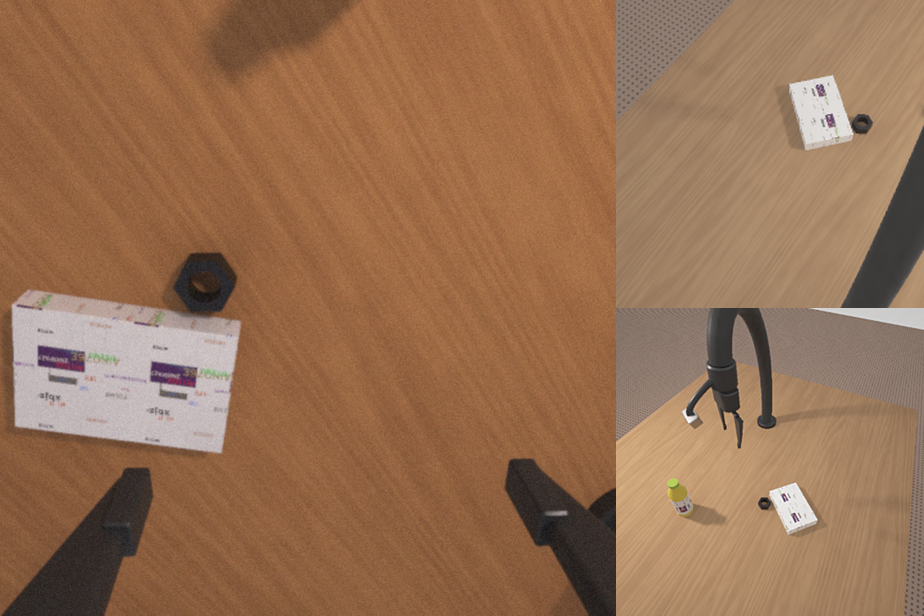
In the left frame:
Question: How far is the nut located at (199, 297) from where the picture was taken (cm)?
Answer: That's 41.1 centimeters.

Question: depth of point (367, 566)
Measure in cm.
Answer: Estimated at 53.9 centimeters.

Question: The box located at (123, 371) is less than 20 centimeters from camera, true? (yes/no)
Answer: No

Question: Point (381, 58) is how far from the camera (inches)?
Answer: Approximately 14.3 inches.

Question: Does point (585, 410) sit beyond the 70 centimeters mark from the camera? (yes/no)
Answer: No

